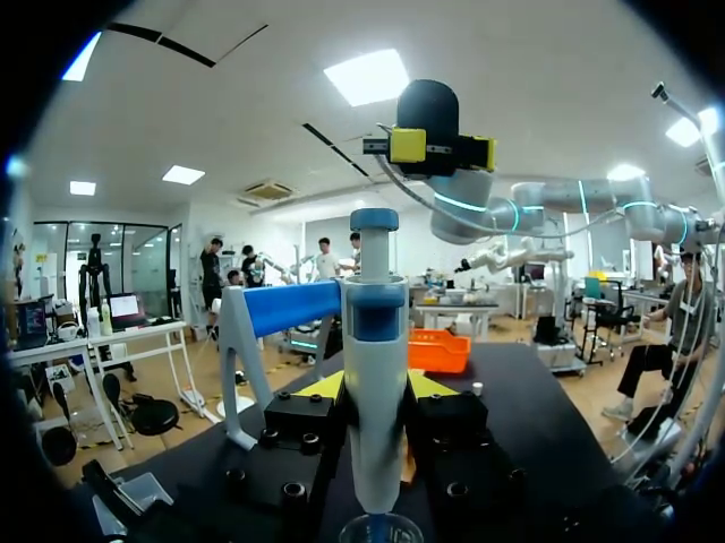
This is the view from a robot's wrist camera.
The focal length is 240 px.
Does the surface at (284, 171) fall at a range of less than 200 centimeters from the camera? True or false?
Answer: false
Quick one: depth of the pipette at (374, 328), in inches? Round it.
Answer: roughly 4 inches
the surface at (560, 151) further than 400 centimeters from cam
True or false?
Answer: false
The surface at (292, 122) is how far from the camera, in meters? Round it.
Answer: roughly 2.01 meters
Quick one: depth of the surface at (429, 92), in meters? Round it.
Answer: roughly 0.19 meters
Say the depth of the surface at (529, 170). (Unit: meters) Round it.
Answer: roughly 2.98 meters
